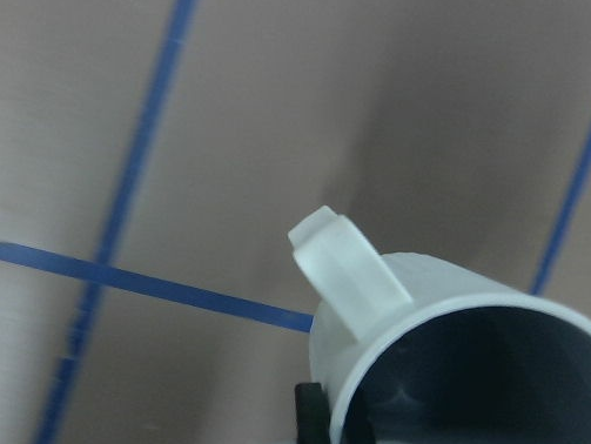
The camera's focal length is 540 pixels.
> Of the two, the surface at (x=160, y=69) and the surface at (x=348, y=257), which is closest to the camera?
surface at (x=348, y=257)
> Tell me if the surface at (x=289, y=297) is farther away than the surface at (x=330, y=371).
yes
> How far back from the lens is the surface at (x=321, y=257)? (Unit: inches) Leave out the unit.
5.5
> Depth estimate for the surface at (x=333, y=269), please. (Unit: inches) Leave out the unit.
5.5
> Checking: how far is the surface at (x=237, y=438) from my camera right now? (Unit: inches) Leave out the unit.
11.8
